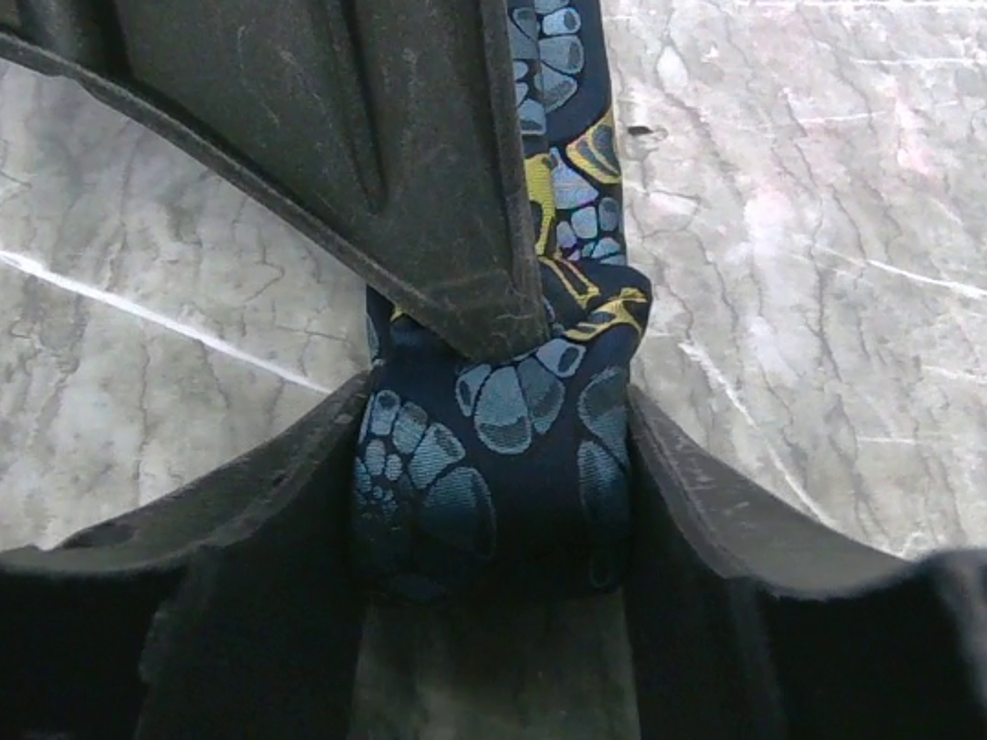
Depth reading at the fabric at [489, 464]? Use mm. A rough figure will do. Tell me briefly.
The fabric appears at a camera distance of 115 mm.
